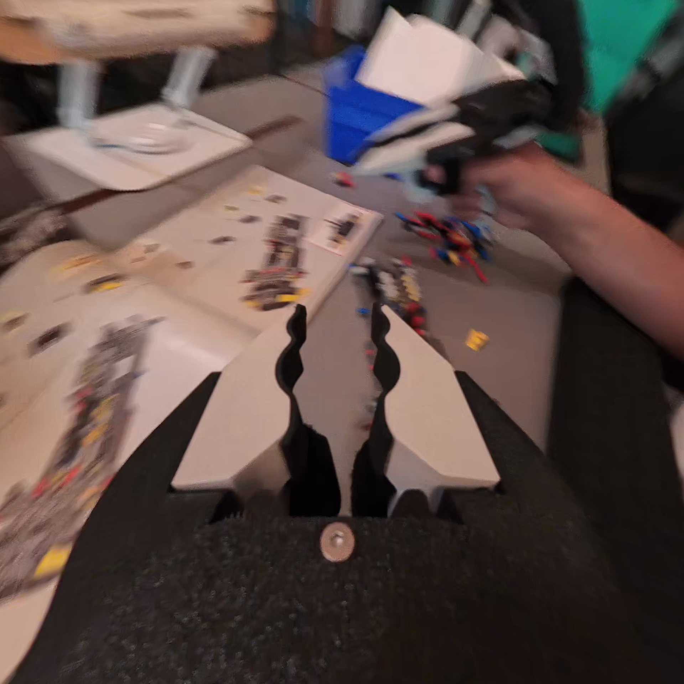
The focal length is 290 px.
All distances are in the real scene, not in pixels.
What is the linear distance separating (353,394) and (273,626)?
0.643ft

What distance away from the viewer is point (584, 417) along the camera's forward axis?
0.780ft

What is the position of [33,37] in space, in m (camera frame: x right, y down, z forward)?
(-0.232, -0.229, 0.216)

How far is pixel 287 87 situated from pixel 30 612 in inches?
32.65

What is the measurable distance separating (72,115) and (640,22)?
1398 mm

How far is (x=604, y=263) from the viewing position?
0.290 metres

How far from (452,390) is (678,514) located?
10.18 inches

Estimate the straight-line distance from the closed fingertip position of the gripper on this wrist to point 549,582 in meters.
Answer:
0.123

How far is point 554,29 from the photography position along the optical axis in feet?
0.644

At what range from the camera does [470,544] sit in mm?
49

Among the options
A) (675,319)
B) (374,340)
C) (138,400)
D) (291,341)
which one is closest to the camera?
(291,341)

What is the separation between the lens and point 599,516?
0.630 feet

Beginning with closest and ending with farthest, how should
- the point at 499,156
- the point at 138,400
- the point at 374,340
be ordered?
the point at 374,340 → the point at 138,400 → the point at 499,156

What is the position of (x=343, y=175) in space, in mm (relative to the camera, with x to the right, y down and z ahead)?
(2, -253, 437)

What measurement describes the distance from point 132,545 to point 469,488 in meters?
0.067

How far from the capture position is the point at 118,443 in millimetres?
178

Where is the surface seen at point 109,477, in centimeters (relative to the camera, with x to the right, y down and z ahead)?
(-13.9, 8.1, 17.2)

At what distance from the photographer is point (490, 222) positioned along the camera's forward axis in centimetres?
43.6

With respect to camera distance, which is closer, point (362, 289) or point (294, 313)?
point (294, 313)

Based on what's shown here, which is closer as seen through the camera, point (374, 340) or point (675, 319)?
point (374, 340)

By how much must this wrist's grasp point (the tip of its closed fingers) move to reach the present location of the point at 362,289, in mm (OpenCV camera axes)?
(21, -41, 152)

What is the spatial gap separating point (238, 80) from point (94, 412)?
3.264 meters

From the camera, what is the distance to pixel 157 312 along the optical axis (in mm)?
207

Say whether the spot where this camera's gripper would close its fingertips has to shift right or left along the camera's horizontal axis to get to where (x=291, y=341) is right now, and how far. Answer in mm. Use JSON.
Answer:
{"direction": "left", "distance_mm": 19}

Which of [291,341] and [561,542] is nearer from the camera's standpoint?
[561,542]

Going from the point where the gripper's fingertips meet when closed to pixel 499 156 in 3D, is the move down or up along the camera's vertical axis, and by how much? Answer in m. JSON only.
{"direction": "up", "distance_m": 0.154}

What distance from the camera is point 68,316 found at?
0.658 feet
